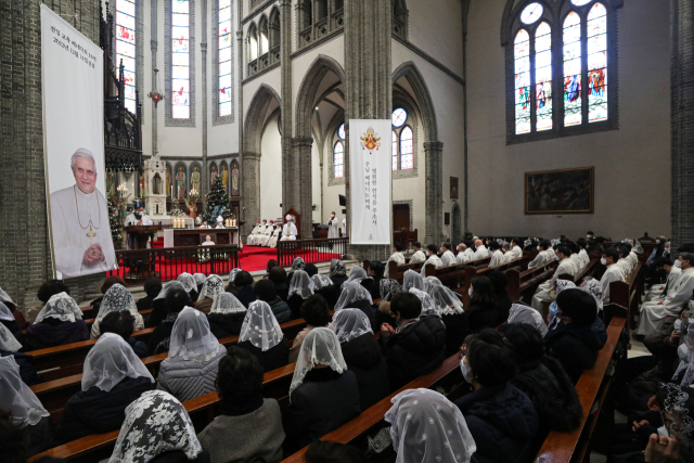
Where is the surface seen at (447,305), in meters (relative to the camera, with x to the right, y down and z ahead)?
(0.92, 0.68, 3.65)

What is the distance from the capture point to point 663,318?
5133 millimetres

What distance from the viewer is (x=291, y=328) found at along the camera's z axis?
13.3 ft

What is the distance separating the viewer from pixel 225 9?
20875 mm

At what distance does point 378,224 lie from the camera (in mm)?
10883

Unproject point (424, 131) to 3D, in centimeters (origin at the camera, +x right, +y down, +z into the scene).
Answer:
(338, -435, 1731)

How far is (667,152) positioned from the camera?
13.8m

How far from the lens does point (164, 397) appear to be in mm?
1379

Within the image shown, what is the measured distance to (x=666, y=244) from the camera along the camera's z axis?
35.2 feet

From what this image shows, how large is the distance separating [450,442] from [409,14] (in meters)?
17.0

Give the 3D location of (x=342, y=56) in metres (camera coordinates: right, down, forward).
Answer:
(-0.17, -6.24, 14.20)

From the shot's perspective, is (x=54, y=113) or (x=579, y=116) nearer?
(x=54, y=113)

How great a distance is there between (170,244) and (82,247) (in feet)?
15.5

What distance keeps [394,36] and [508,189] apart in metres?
8.26

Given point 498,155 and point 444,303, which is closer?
point 444,303

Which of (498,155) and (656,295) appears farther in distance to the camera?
(498,155)

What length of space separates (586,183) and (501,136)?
415 cm

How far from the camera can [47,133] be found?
528cm

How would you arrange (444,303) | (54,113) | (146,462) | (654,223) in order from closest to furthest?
(146,462)
(444,303)
(54,113)
(654,223)

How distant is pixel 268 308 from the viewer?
110 inches

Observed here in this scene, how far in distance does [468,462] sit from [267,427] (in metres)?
0.95

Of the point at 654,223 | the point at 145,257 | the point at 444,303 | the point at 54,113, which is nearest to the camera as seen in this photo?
the point at 444,303

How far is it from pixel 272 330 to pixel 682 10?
42.6 ft
